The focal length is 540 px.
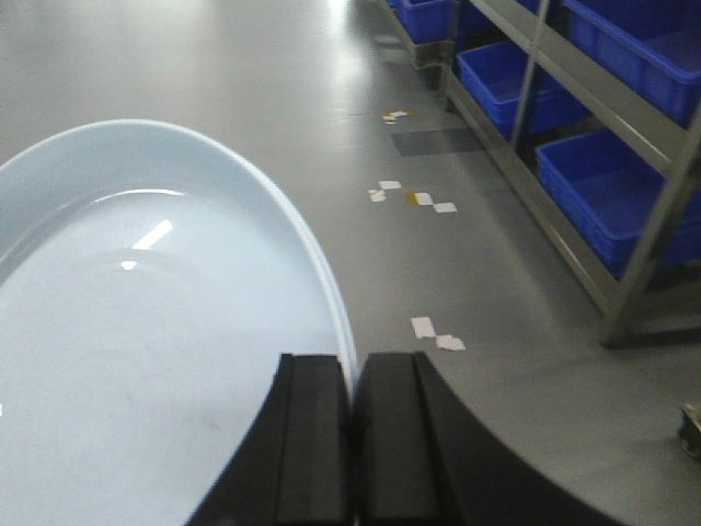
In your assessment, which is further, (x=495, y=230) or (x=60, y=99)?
(x=60, y=99)

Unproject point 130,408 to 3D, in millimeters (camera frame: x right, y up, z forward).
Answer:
(-64, -48, 159)

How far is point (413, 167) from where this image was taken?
2038 millimetres

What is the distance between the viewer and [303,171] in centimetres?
200.3

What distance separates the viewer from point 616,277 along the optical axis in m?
1.349

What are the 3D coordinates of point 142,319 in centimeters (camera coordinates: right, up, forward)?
(-6.3, -2.3, 16.6)

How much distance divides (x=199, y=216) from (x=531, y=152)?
69.32 inches

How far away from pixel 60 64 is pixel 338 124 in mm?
1466

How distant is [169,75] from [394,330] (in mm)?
1855

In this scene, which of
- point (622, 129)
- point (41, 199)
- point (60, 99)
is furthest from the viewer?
point (60, 99)

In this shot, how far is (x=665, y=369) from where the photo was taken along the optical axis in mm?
1353

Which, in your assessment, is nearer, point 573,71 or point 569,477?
point 569,477

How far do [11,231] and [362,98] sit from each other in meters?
2.396

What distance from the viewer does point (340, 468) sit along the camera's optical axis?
0.278 ft

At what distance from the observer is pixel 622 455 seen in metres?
1.176

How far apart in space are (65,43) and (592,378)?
9.644ft

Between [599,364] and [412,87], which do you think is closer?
[599,364]

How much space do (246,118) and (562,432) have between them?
1704 millimetres

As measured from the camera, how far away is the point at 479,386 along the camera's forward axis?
130.2cm

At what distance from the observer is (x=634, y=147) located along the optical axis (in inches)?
47.53

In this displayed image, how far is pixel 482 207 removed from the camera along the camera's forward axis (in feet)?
6.089

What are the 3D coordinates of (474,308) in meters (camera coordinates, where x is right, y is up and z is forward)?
(0.341, -0.179, 1.496)

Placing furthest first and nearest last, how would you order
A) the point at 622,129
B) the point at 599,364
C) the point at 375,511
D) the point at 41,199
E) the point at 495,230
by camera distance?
the point at 495,230 → the point at 599,364 → the point at 622,129 → the point at 41,199 → the point at 375,511
